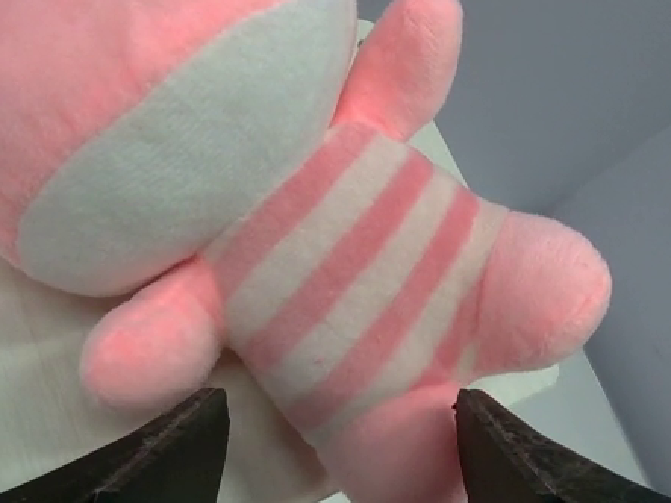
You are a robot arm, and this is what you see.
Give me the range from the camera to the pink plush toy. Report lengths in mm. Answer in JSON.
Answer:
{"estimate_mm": 117}
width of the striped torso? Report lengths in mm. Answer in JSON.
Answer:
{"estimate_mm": 74}
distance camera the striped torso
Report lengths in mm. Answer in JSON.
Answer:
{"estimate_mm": 144}
